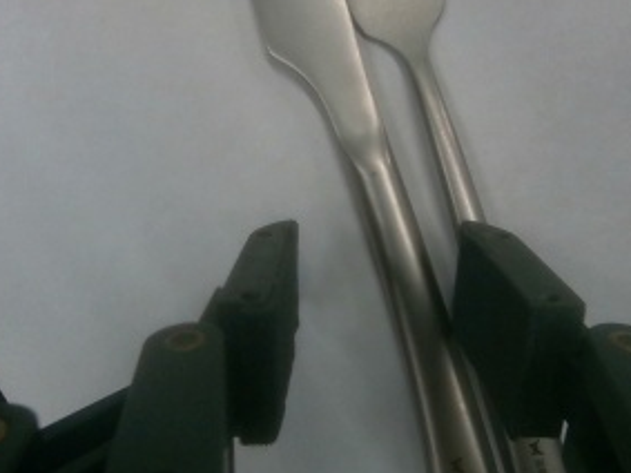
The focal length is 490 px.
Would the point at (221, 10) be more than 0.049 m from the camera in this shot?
Yes.
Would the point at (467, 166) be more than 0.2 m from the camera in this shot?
No.
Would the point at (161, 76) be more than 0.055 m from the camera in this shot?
Yes.
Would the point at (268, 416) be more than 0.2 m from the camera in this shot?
No.
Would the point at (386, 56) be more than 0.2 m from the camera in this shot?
No.
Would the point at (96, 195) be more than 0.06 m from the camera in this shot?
Yes.
